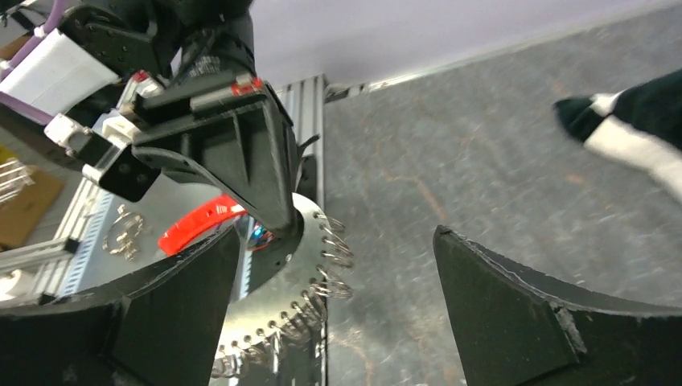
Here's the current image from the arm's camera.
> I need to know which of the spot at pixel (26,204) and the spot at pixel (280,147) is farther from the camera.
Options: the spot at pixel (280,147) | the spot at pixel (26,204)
the spot at pixel (26,204)
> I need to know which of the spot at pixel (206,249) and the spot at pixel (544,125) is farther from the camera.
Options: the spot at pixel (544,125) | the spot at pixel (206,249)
the spot at pixel (544,125)
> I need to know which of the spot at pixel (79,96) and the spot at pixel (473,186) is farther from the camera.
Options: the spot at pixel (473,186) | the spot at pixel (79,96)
the spot at pixel (473,186)
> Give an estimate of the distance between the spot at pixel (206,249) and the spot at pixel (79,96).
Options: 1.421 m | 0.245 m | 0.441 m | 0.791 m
0.245 m
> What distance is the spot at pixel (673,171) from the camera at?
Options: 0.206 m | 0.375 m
0.375 m
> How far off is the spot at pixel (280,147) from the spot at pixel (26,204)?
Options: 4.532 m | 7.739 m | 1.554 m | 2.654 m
2.654 m
